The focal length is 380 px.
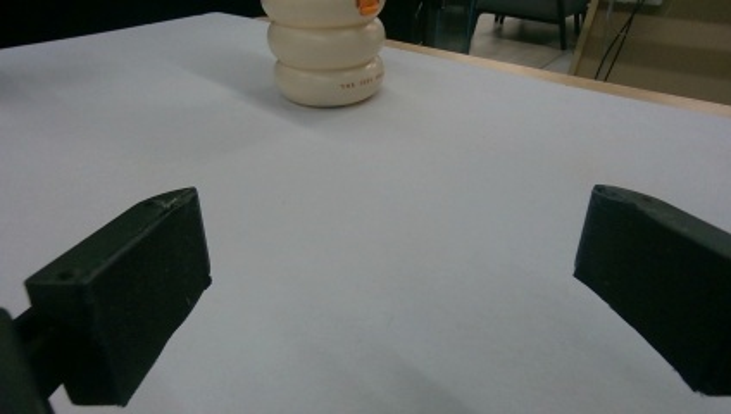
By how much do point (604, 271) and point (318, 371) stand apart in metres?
0.104

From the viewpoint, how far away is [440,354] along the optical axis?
14.6 cm

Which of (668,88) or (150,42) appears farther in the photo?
(668,88)

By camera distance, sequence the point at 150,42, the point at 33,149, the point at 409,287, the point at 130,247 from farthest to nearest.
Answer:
the point at 150,42 > the point at 33,149 > the point at 409,287 > the point at 130,247

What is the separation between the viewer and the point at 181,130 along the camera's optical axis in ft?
0.995

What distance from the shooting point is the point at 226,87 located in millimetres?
379

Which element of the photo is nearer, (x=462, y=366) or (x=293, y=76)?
(x=462, y=366)

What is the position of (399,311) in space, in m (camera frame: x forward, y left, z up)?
(0.163, -0.015, -0.045)

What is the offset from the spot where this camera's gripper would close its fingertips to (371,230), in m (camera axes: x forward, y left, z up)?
(0.093, 0.005, -0.006)

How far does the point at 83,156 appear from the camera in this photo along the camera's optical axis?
271mm

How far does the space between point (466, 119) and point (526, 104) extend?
0.069m

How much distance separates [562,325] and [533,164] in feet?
0.432

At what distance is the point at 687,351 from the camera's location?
0.067 metres

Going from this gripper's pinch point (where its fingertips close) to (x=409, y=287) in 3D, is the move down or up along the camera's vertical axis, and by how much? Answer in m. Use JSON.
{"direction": "down", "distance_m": 0.031}

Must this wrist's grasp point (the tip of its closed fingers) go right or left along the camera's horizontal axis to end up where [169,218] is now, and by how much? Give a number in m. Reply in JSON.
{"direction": "left", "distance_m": 0.048}

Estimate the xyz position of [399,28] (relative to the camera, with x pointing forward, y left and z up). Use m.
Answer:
(1.483, -0.136, 0.707)

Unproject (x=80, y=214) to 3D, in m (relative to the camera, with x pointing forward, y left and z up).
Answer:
(0.218, 0.167, -0.005)

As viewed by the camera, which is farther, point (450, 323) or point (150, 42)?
point (150, 42)

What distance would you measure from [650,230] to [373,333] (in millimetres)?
108

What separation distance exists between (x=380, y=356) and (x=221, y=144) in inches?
8.19

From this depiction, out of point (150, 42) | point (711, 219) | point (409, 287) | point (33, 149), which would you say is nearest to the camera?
point (409, 287)

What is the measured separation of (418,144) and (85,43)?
1.687ft

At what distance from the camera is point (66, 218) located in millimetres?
216

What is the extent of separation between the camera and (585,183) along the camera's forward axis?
0.776ft

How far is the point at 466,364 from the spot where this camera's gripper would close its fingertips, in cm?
6.9

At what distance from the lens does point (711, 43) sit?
1.092 m

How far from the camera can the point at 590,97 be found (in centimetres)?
34.8
